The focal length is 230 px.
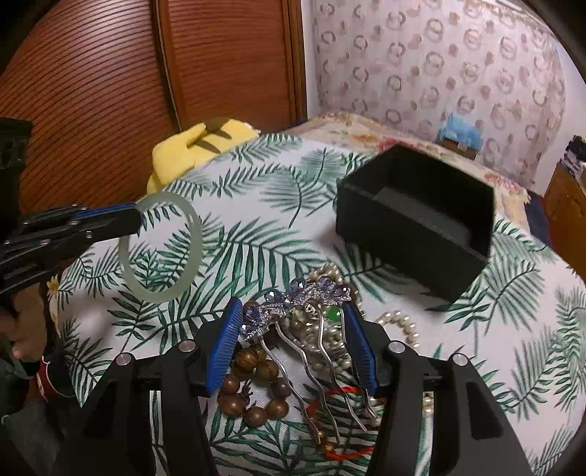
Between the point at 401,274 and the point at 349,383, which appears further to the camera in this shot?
the point at 401,274

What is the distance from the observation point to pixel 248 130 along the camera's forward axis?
0.64 meters

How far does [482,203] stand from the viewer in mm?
175

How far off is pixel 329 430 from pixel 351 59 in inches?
89.23

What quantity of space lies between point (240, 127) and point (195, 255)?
0.65 meters

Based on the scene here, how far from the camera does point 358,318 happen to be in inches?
3.80

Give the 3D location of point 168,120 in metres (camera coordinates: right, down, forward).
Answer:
(-0.475, -0.488, 0.671)

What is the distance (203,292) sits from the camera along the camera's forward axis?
17.7 cm

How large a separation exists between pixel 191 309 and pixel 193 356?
106 mm

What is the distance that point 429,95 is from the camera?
4.163 ft

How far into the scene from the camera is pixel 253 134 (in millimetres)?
648

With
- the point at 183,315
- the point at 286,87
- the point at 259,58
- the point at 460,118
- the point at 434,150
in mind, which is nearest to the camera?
the point at 183,315

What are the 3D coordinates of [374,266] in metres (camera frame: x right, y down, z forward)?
(0.070, 0.017, 0.181)

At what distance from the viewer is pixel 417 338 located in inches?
5.24

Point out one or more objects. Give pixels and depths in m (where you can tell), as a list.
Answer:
- open black box (418, 223): 0.133 m
- red cord bracelet (343, 449)
- pearl necklace (399, 322)
- purple crystal hair comb (293, 297): 0.137 m
- wooden bead bracelet (253, 398)

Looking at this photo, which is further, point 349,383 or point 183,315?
point 183,315

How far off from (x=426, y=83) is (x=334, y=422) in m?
2.10

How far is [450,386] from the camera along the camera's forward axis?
2.01 inches
